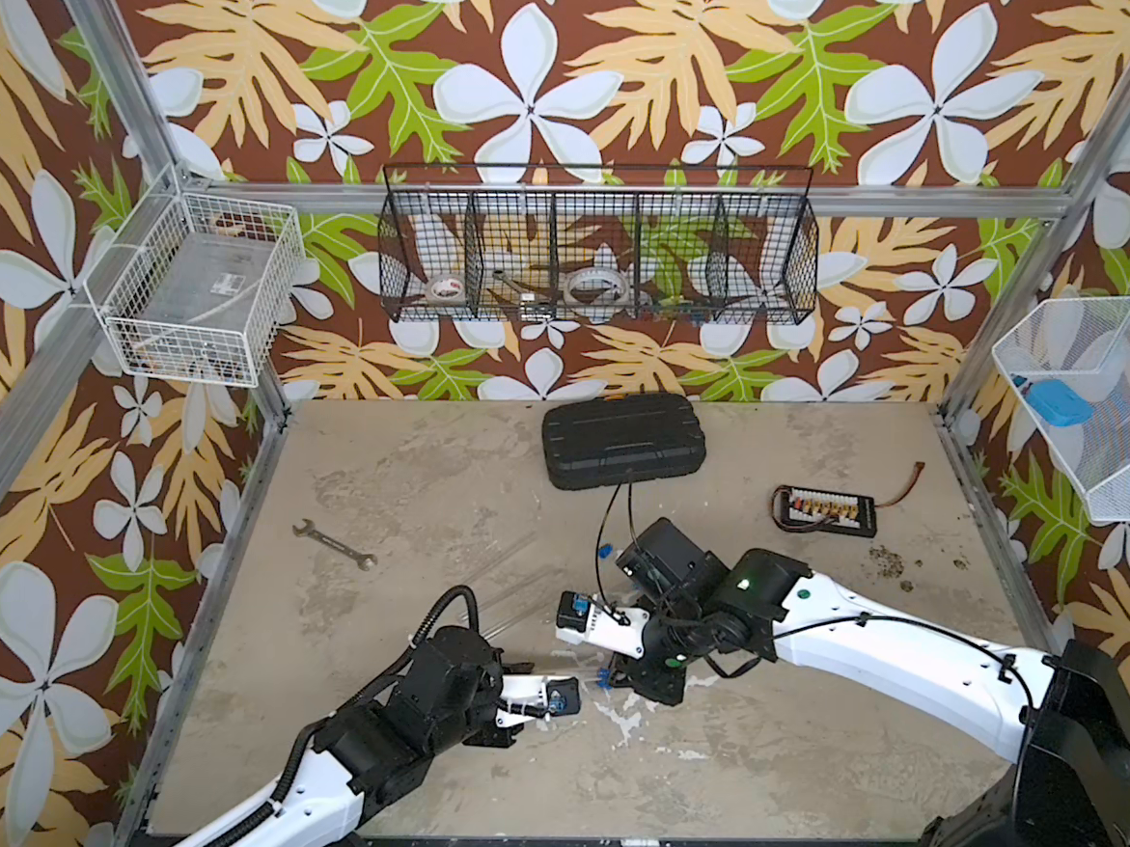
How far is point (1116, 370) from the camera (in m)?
0.89
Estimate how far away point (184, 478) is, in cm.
99.6
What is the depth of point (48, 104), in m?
0.74
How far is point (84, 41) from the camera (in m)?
0.79
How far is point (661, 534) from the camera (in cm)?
63.2
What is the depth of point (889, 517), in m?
1.08
